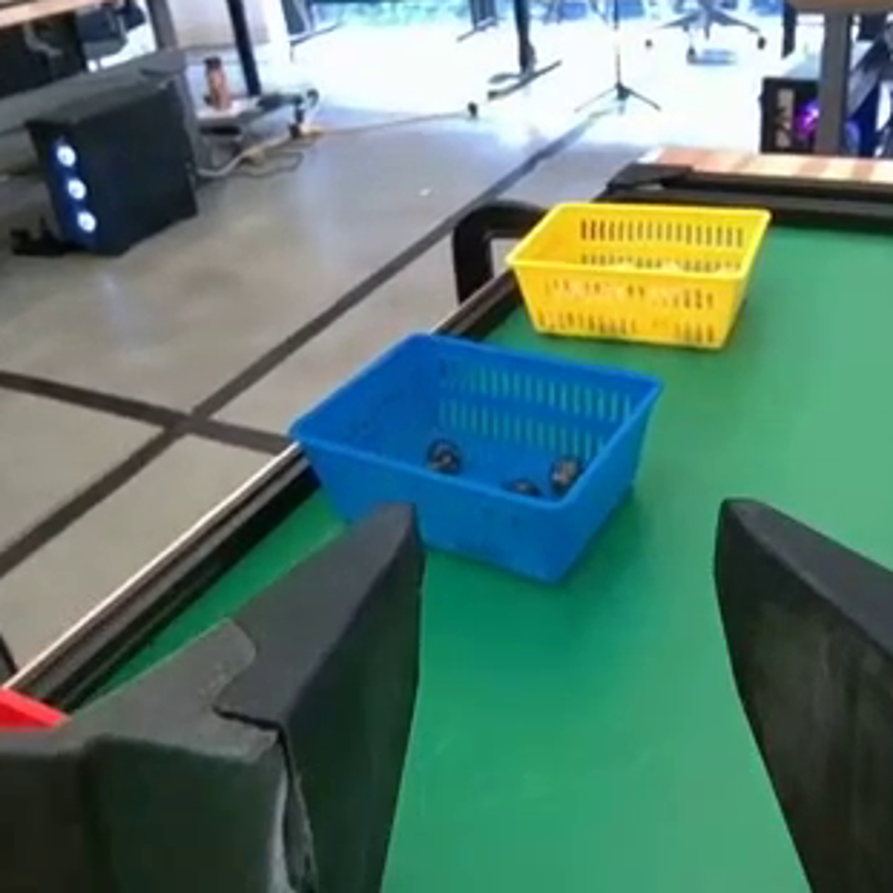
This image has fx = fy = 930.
What's the actual width across the yellow bin @ (x=650, y=291)? Reply in plain English. In reality, the yellow bin @ (x=650, y=291) is 0.154 m wide.
How far are the yellow bin @ (x=650, y=291) and the blue bin @ (x=526, y=409) from each other? Reply in plain English. Going straight from the yellow bin @ (x=650, y=291) to the blue bin @ (x=526, y=409) covers 0.132 m.
How far into the scene is the blue bin @ (x=526, y=409), counting from the camera? Reply in plain English. The camera sees the blue bin @ (x=526, y=409) at a depth of 0.528 m.
